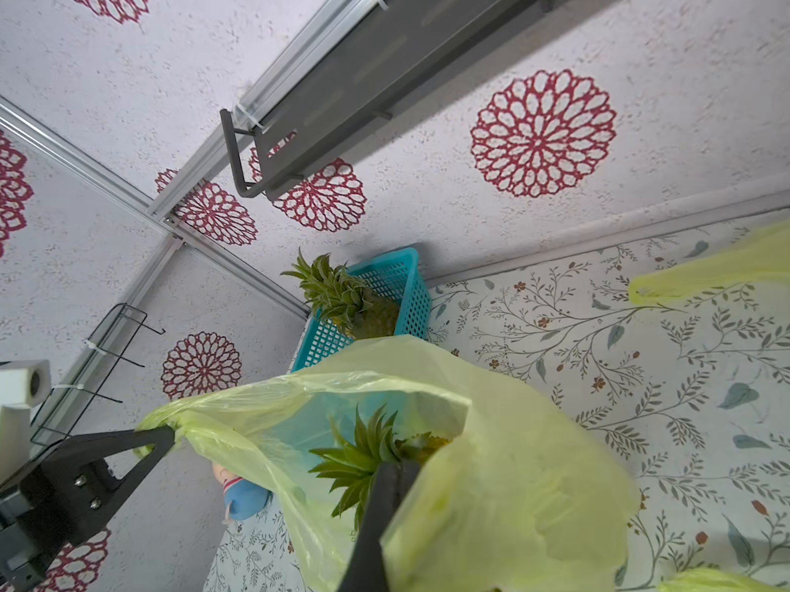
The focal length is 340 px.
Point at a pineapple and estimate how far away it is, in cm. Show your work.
Pixel: (339, 293)
Edges: (326, 319), (357, 277)
Size in pixels = √((357 − 326)² + (319 − 277)²) = 52 px
Actual size ≈ 7.9 cm
Distance from the camera = focal length × actual size / size in pixels = 340 × 7.9 / 52 = 51.7 cm
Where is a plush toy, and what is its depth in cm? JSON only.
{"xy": [245, 497], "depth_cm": 62.8}
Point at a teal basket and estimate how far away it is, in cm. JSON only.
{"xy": [392, 275], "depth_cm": 65.9}
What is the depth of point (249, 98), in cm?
43.6
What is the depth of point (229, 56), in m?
0.43
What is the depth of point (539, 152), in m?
0.45
